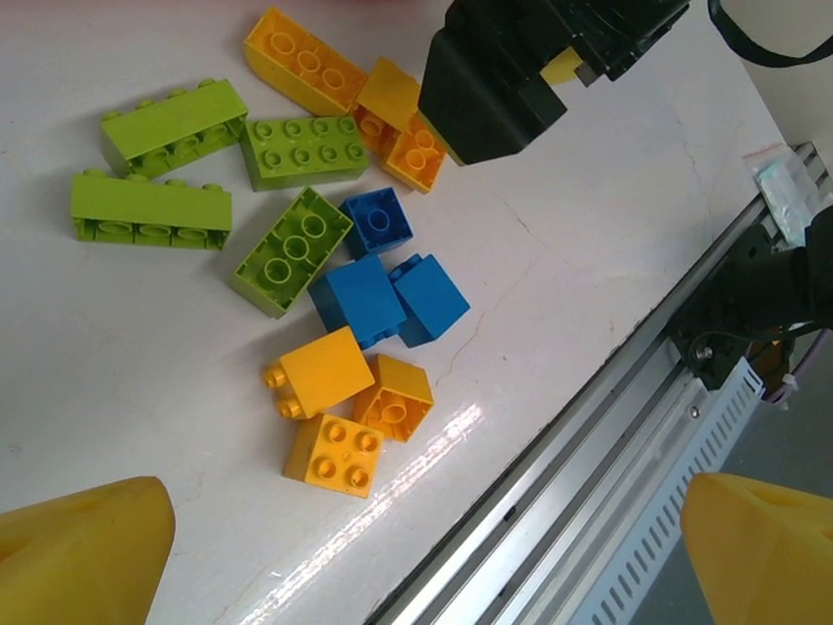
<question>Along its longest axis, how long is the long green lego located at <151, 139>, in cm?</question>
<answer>approx. 6.7 cm</answer>
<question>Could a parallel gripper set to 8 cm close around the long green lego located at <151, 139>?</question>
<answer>yes</answer>
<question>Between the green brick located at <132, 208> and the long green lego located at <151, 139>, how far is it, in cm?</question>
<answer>approx. 3.4 cm</answer>
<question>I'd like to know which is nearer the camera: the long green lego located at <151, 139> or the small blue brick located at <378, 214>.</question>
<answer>the long green lego</answer>
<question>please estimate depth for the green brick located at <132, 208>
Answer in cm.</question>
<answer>approx. 21.7 cm</answer>
